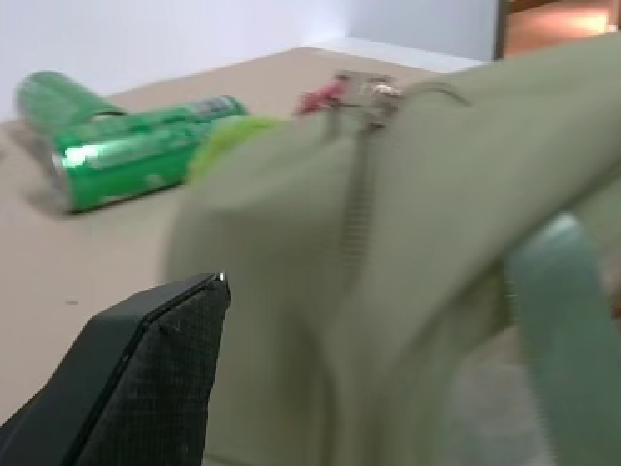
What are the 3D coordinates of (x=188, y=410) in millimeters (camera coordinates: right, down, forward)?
(-16, 23, 87)

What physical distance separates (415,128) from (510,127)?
0.021 m

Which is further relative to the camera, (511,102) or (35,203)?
(35,203)

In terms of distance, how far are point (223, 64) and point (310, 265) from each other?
71.8 cm

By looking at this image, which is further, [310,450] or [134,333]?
[310,450]

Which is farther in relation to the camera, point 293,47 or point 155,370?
point 293,47

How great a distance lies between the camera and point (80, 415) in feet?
0.216

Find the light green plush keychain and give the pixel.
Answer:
(233,143)

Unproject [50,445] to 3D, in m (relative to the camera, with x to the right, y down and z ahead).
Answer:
(-0.024, 0.020, 0.063)

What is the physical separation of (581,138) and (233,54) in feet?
2.394

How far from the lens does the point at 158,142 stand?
0.468 m

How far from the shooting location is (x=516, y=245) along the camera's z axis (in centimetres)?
12.1

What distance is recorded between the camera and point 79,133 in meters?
0.451

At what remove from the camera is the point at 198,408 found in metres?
0.091

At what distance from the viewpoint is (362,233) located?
5.30 inches

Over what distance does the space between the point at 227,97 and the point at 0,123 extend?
0.798 feet

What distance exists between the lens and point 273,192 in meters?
0.145

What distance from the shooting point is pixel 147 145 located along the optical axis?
46.4 centimetres
